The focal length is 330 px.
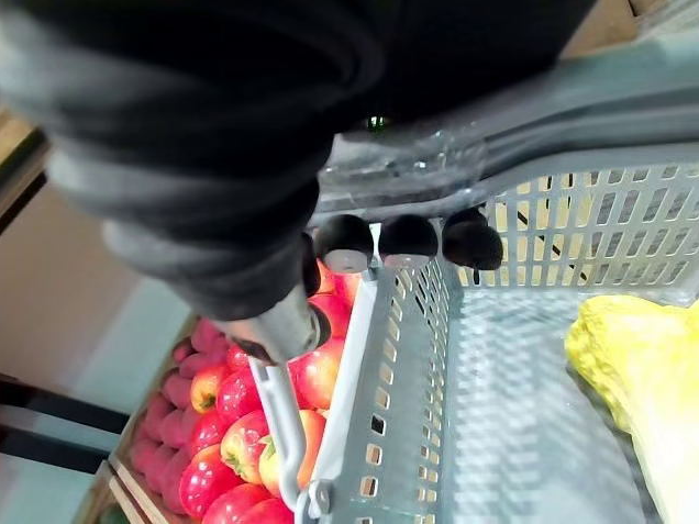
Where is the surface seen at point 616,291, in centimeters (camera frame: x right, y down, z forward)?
(23.7, 2.7, 29.9)

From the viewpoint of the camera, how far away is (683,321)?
0.625ft

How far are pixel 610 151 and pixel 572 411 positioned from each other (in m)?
0.25

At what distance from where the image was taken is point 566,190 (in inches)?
9.30

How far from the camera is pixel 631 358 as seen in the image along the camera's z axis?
0.20 m

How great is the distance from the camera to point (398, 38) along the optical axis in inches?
2.29

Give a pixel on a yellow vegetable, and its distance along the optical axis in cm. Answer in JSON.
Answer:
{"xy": [642, 370], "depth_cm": 19.2}

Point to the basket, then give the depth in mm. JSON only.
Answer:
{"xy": [570, 223], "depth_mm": 259}

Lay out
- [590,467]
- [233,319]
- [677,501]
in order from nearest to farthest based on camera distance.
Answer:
[233,319] → [677,501] → [590,467]

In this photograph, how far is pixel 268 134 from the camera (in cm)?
5.0

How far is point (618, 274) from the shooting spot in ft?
0.93

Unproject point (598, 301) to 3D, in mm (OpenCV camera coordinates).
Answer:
(180, 29, 243)

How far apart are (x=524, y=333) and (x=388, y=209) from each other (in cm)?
27.0

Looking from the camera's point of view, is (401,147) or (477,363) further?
(477,363)

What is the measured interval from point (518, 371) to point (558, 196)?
6.00 inches

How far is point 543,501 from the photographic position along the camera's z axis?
229mm

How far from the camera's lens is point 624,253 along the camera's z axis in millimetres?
265

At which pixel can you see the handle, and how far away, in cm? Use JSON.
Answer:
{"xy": [547, 102], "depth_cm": 7.1}

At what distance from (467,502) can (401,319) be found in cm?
16.1

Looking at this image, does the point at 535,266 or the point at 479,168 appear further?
the point at 535,266
